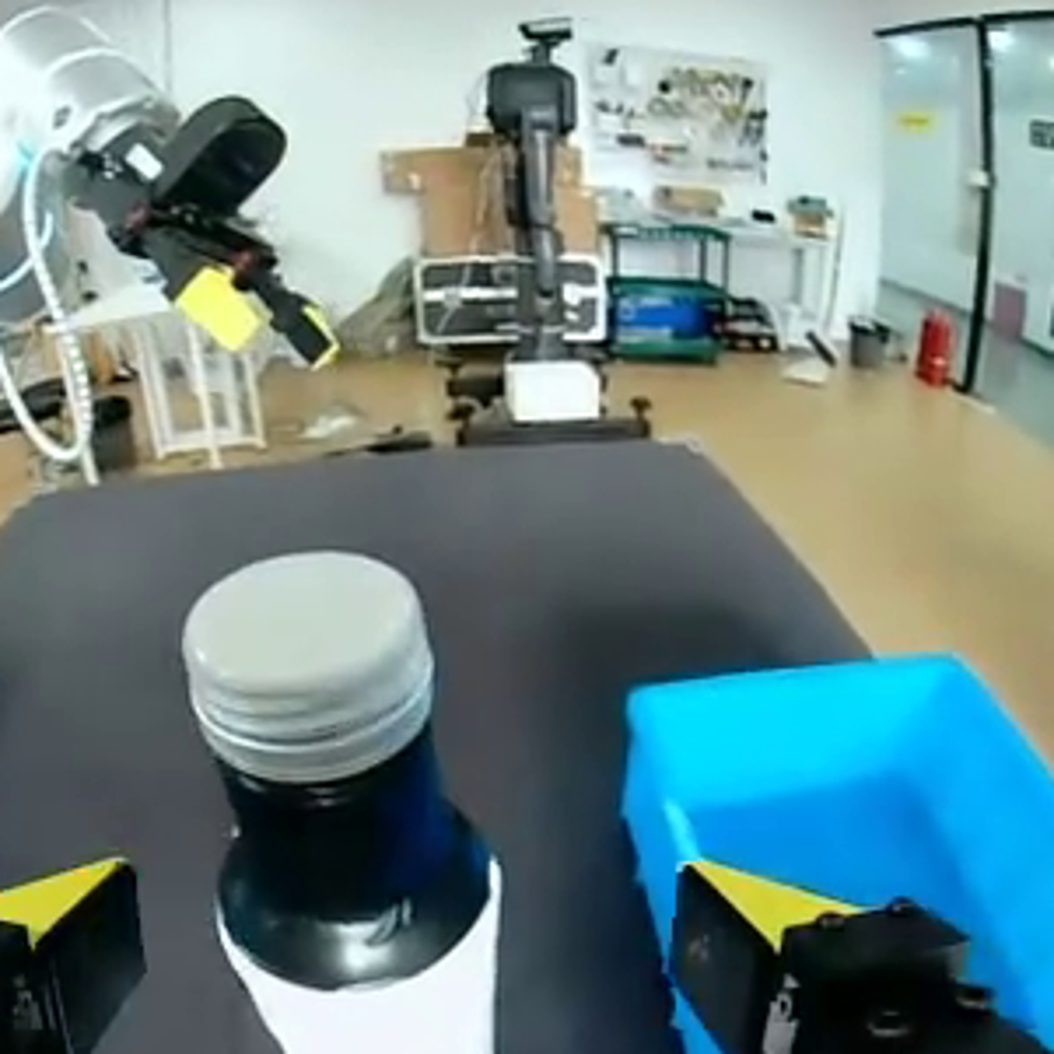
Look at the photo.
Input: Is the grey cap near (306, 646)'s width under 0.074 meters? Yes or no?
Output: Yes.
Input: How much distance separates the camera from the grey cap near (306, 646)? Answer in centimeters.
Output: 11
